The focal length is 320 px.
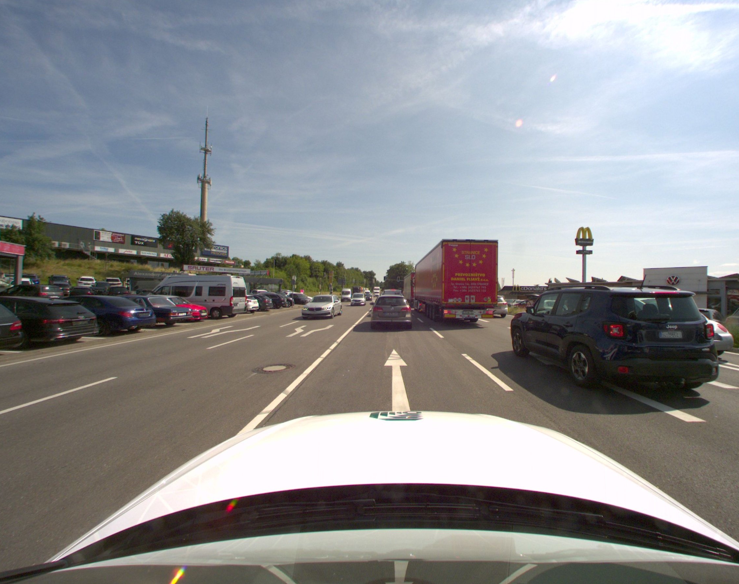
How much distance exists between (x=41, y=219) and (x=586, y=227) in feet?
297

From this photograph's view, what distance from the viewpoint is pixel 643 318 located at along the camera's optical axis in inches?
168

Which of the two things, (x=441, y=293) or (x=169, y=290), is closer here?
(x=441, y=293)

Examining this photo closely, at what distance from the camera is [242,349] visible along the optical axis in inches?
355

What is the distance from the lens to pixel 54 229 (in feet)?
214

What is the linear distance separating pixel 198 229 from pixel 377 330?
63.8 meters

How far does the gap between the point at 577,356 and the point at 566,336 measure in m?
0.41

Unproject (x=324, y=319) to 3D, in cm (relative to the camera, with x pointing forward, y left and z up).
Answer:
(1939, 264, -161)

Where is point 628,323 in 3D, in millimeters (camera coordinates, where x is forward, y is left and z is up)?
(4305, -3727, -446)

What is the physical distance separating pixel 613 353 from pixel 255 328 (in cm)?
1365

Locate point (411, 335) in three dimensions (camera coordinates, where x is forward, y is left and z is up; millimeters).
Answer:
(11085, -1527, -1519)

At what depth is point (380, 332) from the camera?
12.0m

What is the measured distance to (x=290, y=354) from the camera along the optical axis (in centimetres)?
802

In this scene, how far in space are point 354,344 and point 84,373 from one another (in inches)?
230

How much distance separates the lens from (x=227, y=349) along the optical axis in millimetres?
9182

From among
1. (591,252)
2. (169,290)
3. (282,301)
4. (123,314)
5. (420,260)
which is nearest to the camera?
(123,314)

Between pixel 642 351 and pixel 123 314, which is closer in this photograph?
pixel 642 351

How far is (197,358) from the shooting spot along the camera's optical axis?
7.93 meters

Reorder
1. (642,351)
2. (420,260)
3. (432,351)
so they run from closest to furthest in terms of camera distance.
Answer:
(642,351) → (432,351) → (420,260)

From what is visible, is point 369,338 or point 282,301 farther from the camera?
point 282,301

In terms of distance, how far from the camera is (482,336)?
35.0 ft

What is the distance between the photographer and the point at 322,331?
12.8 metres

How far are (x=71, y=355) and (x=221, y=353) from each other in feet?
12.4
